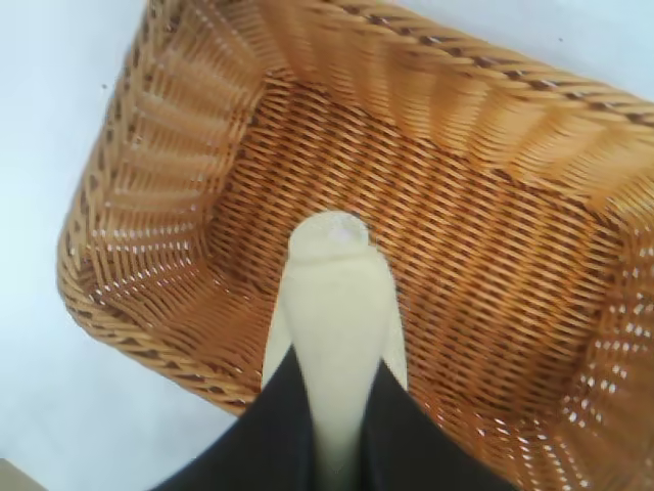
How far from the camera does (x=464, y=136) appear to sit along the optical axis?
0.266 metres

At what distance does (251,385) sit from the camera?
0.795 feet

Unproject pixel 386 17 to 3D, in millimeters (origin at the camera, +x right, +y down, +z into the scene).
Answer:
(24, -95, 216)

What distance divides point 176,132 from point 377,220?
121 millimetres

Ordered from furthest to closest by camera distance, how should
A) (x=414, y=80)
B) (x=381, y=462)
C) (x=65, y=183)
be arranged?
(x=65, y=183)
(x=414, y=80)
(x=381, y=462)

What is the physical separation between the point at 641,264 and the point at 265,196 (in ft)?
0.668

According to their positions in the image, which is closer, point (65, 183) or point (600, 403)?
point (600, 403)

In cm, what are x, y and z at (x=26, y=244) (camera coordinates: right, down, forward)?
(-20.8, 0.2, 35.4)

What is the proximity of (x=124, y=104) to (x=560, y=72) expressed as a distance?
7.52 inches

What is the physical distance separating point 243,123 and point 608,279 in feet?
0.724

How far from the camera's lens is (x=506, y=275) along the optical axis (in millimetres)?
283

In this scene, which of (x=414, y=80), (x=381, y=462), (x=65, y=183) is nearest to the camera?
(x=381, y=462)

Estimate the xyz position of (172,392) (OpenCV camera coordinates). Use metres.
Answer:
(-0.104, 0.100, 0.343)

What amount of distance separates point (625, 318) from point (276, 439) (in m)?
0.243

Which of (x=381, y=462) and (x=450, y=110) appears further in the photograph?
(x=450, y=110)

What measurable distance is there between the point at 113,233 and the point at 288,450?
218 millimetres

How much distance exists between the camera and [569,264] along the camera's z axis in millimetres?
277

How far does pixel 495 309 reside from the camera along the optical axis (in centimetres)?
28.5

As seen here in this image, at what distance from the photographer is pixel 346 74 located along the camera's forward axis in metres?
0.266

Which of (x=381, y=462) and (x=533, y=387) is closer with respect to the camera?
(x=381, y=462)

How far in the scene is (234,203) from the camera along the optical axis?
31.1cm

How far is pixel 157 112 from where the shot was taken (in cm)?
25.3

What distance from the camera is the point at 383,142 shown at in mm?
294
